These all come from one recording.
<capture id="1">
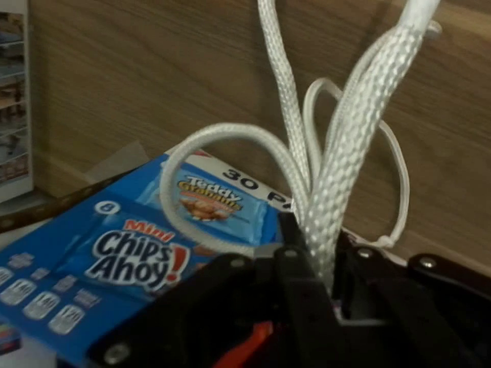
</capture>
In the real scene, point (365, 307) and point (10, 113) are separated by forty-four centimetres, point to point.
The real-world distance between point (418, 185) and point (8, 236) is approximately thirty centimetres.
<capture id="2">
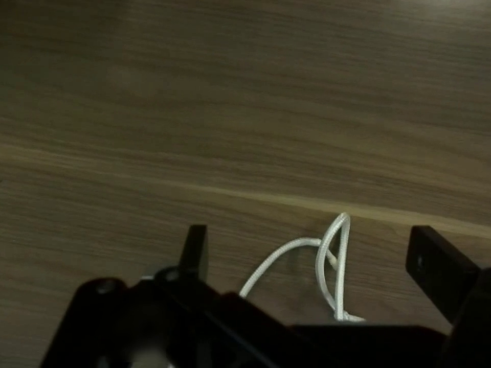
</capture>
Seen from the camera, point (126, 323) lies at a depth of eleven centimetres.
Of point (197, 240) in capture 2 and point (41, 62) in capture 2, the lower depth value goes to point (197, 240) in capture 2.
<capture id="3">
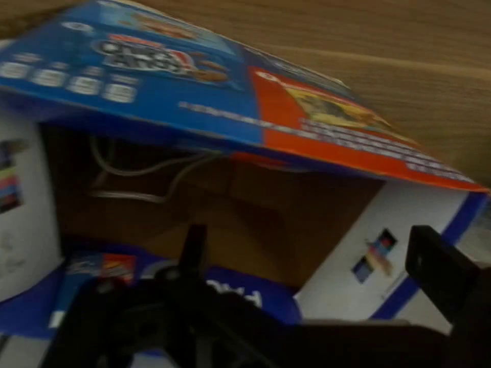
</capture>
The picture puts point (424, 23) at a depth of thirty-six centimetres.
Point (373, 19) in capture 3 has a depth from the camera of thirty-six centimetres.
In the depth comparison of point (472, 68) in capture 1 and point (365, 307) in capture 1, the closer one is point (365, 307) in capture 1.
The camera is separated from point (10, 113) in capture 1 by forty-one centimetres.
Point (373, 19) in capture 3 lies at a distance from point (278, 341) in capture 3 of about thirty-six centimetres.
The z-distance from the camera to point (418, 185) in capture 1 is thirty-one centimetres.
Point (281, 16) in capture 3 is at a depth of thirty-five centimetres.
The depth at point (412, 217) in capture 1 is thirty-two centimetres.
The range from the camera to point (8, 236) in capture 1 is twenty-one centimetres.
